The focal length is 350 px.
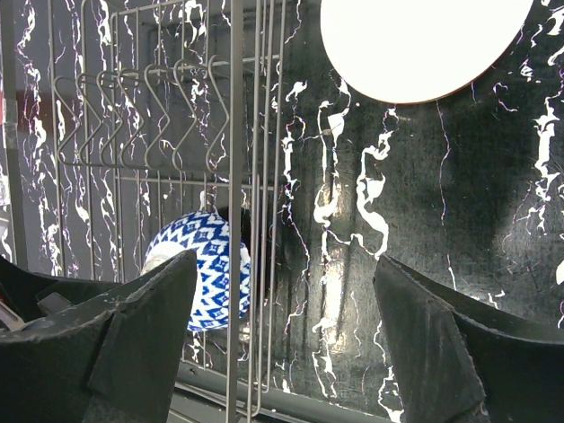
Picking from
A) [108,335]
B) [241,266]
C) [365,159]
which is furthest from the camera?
[241,266]

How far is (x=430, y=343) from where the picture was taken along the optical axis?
8.9 cm

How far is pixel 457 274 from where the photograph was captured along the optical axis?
10.24 inches

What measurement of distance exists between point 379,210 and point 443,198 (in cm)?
4.8

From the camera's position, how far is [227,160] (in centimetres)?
34.9

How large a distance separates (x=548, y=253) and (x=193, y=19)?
1.206ft

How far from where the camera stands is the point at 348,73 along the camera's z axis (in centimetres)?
22.1

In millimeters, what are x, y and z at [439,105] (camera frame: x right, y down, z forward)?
(115, -77, 255)

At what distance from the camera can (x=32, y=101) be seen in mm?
500

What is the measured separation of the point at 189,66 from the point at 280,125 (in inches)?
4.91

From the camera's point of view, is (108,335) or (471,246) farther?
(471,246)

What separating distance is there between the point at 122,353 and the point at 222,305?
0.714 ft

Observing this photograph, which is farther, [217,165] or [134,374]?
[217,165]

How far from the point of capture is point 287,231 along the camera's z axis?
1.066 feet

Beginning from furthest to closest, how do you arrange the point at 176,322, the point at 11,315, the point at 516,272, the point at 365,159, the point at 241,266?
1. the point at 241,266
2. the point at 365,159
3. the point at 516,272
4. the point at 11,315
5. the point at 176,322

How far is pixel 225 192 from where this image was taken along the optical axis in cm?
35.4

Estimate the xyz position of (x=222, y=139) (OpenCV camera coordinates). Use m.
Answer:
(-0.059, -0.071, 0.350)

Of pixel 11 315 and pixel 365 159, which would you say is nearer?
pixel 11 315

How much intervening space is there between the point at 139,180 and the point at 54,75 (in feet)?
0.670

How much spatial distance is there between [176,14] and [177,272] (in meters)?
0.334

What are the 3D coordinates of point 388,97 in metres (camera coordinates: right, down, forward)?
(0.064, -0.068, 0.211)

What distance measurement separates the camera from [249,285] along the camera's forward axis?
324 millimetres

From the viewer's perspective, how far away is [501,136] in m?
0.238
